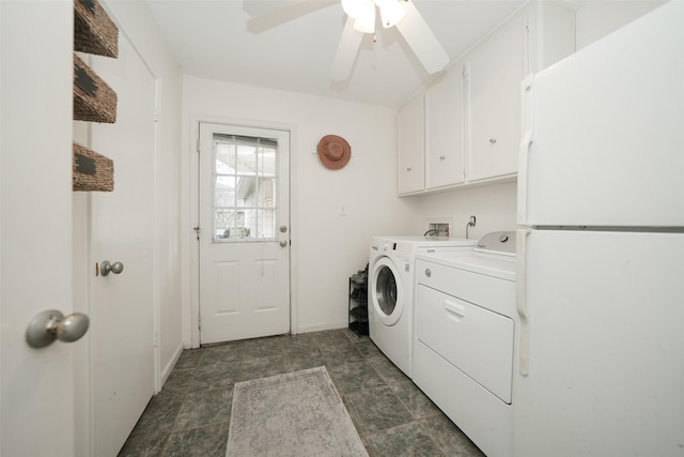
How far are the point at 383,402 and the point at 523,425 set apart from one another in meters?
0.77

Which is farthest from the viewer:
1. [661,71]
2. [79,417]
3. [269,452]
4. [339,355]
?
[339,355]

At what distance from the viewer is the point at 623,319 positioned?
0.69 m

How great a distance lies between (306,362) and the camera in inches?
75.1

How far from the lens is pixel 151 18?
58.2 inches

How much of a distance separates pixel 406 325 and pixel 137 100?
2079 mm

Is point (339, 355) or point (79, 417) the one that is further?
point (339, 355)

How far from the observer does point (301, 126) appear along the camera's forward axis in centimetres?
237

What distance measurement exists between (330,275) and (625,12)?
101 inches

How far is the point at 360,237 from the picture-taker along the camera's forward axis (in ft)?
8.50

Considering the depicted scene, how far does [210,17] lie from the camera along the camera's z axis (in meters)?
1.52

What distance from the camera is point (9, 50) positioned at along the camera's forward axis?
349mm

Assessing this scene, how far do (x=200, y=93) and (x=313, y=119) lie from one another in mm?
1003

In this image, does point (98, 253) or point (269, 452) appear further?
point (269, 452)

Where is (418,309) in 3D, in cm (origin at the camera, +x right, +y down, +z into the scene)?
(50, 53, 159)

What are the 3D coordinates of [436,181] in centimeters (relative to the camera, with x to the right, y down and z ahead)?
(82, -41, 209)

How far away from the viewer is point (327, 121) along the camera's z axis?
246 centimetres

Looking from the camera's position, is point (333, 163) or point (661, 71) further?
point (333, 163)

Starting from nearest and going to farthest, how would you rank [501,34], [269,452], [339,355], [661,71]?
[661,71] → [269,452] → [501,34] → [339,355]

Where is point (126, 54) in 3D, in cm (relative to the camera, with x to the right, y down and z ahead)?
(-105, -85, 118)

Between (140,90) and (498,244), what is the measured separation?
92.5 inches

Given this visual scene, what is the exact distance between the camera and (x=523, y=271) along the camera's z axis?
0.92m

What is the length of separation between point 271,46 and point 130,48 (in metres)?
0.87
